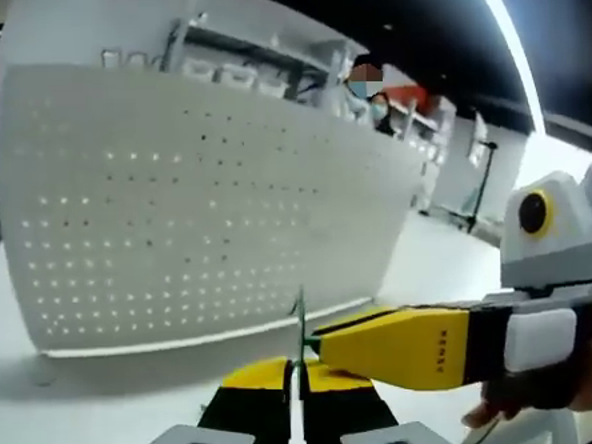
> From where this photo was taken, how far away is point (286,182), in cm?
Looks like 38.4 centimetres.
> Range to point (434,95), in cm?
422.6 centimetres, roughly.
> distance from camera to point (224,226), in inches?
The camera is 13.9 inches from point (224,226).
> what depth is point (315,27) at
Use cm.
Somewhere near 283.8 centimetres.
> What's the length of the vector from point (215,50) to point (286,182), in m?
I get 2.547 metres.
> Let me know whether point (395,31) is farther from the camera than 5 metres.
No
